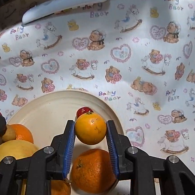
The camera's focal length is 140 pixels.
The width across the yellow-orange fruit seen at 90,128 works out to 2.6 cm.
